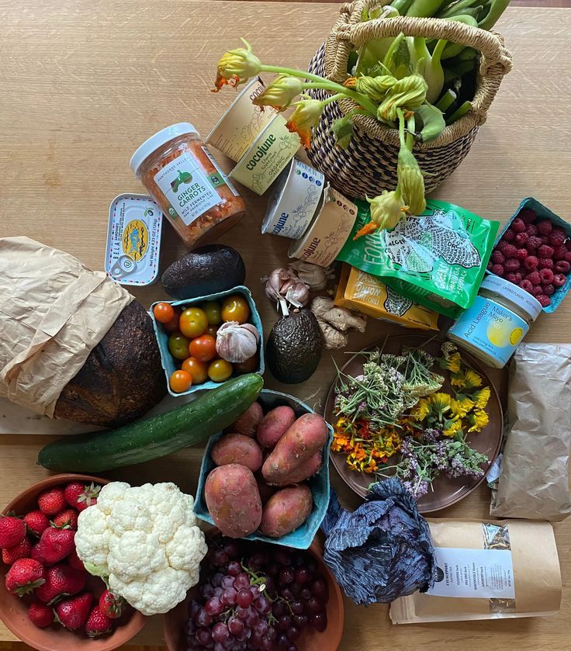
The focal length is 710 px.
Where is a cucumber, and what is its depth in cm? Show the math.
Location: (154, 431)
Endpoints: (47, 468), (263, 384)
Size in the image = √((263 − 47)² + (468 − 384)²) = 232 px
Real size ≈ 25.3 cm
Distance from the camera = focal length × real size ÷ size in the image = 710 × 25.3 ÷ 232 = 77.4 cm
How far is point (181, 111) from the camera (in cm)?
84.6
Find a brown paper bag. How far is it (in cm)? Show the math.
Location: (487, 573)
Endpoints: (391, 604), (557, 555)
Size in the image = √((557 − 391)² + (604 − 555)²) = 173 px
Real size ≈ 20.1 cm
Distance from the camera = focal length × real size ÷ size in the image = 710 × 20.1 ÷ 173 = 82.5 cm
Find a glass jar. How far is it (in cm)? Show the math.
Location: (188, 184)
Endpoints: (153, 136), (222, 232)
Size in the image = √((222 − 153)² + (232 − 136)²) = 118 px
Real size ≈ 12.8 cm
Distance from the camera = focal length × real size ÷ size in the image = 710 × 12.8 ÷ 118 = 77.0 cm
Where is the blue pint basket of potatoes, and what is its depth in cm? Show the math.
Location: (253, 482)
Endpoints: (250, 539), (285, 393)
Size in the image = √((285 − 250)² + (539 − 393)²) = 150 px
Real size ≈ 16.1 cm
Distance from the camera = focal length × real size ÷ size in the image = 710 × 16.1 ÷ 150 = 76.2 cm
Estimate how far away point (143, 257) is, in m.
0.827
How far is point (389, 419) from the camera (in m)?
0.828
